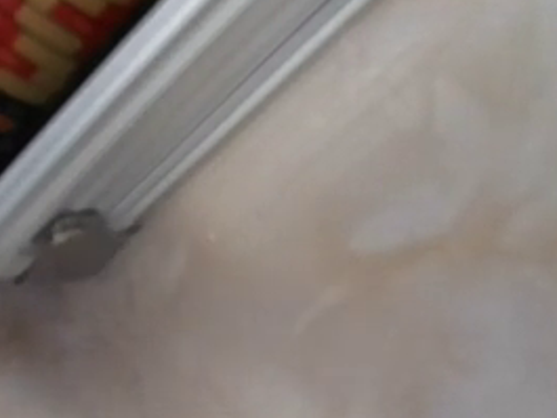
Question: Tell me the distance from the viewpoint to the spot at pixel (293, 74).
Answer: 158 mm

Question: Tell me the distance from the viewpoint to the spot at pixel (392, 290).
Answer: 148 mm

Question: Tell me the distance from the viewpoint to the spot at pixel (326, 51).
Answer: 155 mm

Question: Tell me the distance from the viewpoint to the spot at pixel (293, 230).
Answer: 157 mm

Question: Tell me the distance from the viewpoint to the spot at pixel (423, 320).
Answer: 145 mm

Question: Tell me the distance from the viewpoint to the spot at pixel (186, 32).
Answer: 131 mm

